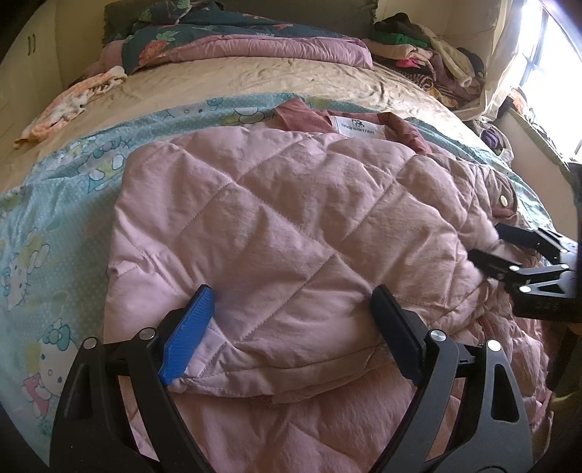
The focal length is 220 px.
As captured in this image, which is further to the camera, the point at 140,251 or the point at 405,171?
the point at 405,171

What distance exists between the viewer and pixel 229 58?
681 millimetres

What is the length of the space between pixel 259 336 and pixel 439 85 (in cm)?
183.6

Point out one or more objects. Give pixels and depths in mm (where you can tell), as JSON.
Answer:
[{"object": "pink quilted jacket", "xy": [291, 233], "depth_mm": 114}, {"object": "light blue cartoon-print sheet", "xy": [54, 225]}, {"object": "small garment", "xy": [69, 105]}, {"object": "beige bed", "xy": [255, 79], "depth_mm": 479}]

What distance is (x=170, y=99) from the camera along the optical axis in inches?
14.75

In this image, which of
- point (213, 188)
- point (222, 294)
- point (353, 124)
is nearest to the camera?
point (222, 294)

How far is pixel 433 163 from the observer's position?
0.532ft

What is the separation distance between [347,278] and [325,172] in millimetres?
67

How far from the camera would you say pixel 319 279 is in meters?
0.10

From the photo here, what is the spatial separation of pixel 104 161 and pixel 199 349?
11.38 inches

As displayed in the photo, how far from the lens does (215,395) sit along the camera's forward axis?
7.5 cm

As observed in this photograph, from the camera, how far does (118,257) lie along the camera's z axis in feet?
0.31

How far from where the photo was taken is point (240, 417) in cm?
8.1

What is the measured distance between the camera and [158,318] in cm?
8.3

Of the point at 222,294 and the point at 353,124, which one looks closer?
the point at 222,294

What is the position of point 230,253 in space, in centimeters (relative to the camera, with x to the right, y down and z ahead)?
(-2.9, 1.1, 10.7)

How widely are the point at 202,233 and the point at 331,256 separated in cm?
6.7

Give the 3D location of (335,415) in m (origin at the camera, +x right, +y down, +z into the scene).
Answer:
(0.024, 0.097, 0.087)
